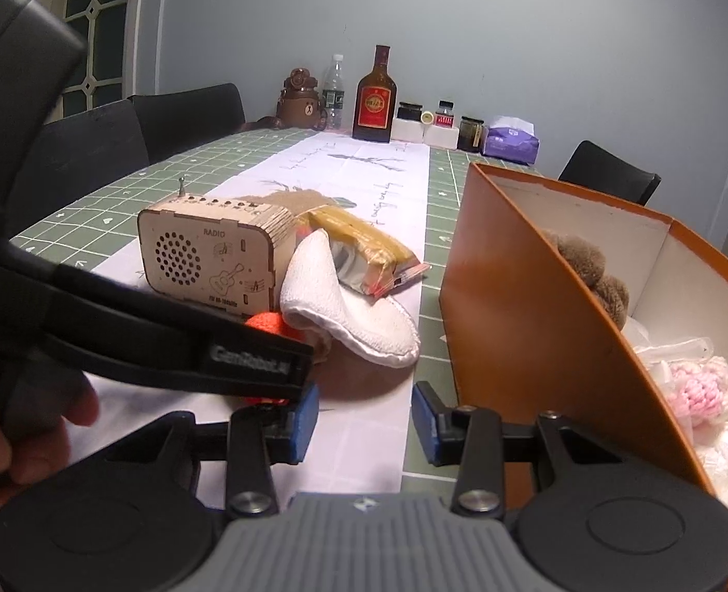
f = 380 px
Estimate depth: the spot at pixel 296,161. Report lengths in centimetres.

approx. 66.9 centimetres

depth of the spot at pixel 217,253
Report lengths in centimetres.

approx. 24.4 centimetres

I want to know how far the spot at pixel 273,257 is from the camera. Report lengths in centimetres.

approx. 23.7 centimetres

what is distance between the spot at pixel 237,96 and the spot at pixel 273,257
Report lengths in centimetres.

approx. 93.0 centimetres

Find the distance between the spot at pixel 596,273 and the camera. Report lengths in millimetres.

approx. 159 millimetres

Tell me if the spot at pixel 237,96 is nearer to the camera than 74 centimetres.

no

